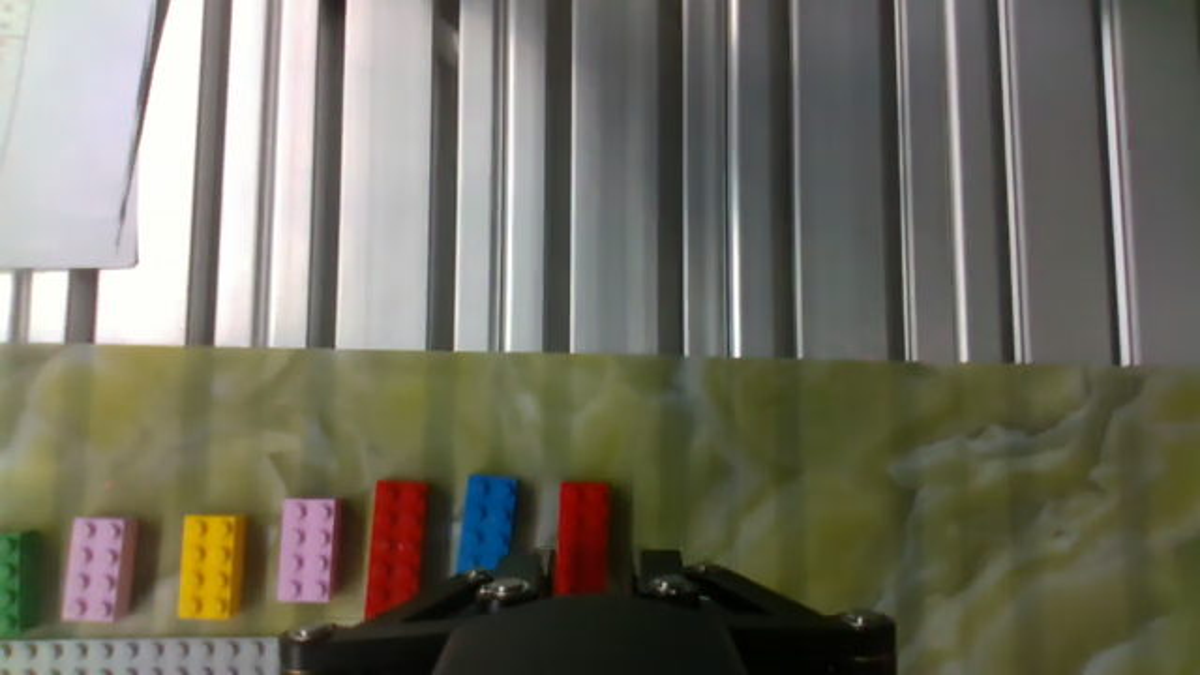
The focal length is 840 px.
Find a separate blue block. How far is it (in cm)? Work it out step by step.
Position in the image: (490, 514)
Opposite edges: (464, 522), (512, 529)
Size in the image = sqrt((512 - 464)^2 + (529 - 522)^2) = 49 px
True size ≈ 1.6 cm
Distance = focal length * true size / size in the image = 840 * 1.6 / 49 = 27.4 cm
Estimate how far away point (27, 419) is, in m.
0.28
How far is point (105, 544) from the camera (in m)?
0.27
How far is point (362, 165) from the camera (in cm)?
29.6
